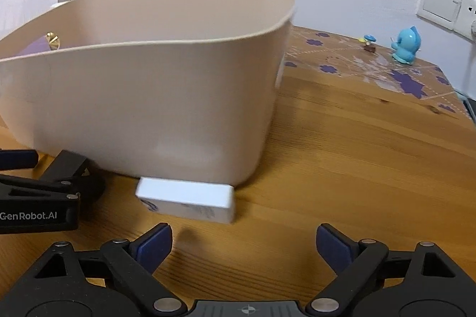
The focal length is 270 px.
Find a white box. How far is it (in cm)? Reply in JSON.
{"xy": [185, 201], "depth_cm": 15.7}
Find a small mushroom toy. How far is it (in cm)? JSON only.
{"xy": [369, 43], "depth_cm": 40.9}
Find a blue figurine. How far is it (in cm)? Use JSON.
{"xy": [407, 45], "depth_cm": 37.1}
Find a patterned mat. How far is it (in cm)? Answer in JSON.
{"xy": [375, 69], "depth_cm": 36.3}
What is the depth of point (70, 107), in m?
0.138
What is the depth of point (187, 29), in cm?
28.4
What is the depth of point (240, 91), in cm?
12.7
